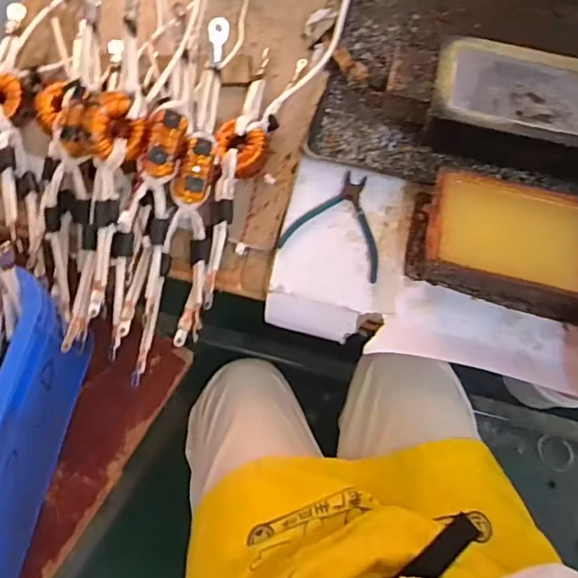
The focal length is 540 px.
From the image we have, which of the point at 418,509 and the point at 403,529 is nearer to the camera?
the point at 403,529

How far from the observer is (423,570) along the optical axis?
18.83 inches

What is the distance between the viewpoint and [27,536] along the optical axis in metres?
0.676

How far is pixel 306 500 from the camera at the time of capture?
62.2cm

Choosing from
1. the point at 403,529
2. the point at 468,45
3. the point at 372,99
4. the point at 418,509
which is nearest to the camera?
the point at 403,529

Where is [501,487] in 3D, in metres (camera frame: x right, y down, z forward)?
(0.244, 0.223, 0.631)

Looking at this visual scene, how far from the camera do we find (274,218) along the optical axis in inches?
27.40

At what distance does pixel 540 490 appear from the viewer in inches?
56.22

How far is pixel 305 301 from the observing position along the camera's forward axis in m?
0.666

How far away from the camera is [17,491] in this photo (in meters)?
0.651

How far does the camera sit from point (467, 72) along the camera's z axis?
0.670 m

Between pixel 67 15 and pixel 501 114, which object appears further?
pixel 67 15

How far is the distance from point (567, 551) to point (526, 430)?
0.315 meters

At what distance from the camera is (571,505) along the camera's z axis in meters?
1.389

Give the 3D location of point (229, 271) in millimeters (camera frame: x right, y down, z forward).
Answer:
(-76, -26, 703)

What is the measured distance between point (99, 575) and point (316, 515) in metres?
0.846

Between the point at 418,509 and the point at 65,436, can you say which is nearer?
the point at 418,509

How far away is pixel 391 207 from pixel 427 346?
0.190 metres

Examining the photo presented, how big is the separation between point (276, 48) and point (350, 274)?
0.389 meters

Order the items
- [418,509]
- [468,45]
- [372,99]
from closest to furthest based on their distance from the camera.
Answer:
[418,509]
[468,45]
[372,99]

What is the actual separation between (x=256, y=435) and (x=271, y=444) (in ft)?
0.066

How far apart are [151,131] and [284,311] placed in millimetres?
270

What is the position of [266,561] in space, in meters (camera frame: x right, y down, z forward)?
(-0.022, 0.271, 0.572)
